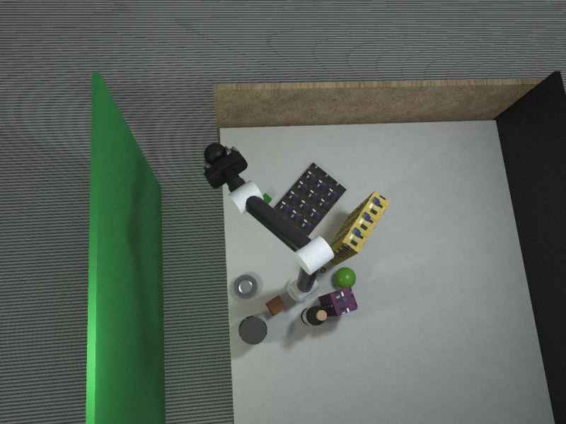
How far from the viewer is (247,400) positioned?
1495 mm

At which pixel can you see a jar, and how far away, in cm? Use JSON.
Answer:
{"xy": [252, 330], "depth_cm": 142.7}

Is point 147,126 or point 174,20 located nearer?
point 147,126

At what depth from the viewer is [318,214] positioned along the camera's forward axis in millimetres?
1651

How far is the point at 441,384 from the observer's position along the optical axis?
1.572m

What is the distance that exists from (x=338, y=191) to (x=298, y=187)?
149 millimetres

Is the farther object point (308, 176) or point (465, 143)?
point (465, 143)

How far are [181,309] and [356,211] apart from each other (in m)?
1.190

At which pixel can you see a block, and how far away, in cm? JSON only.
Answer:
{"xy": [276, 305], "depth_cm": 152.6}

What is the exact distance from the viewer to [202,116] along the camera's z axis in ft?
8.294

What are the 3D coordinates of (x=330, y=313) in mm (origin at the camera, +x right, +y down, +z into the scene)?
(153, 325, 1473)

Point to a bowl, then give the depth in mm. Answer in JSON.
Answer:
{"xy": [245, 286], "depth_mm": 1575}

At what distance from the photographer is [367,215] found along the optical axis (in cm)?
136.1

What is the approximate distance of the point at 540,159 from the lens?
158.2cm

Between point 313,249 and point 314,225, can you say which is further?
point 314,225

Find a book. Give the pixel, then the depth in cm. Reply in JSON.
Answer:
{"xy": [310, 199], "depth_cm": 166.1}

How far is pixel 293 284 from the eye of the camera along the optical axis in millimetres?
1474

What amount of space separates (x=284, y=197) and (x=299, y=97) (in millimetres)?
353

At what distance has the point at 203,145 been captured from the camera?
2.490 metres

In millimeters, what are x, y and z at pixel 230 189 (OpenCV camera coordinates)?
(-142, -61, 1259)

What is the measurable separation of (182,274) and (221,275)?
0.195 meters
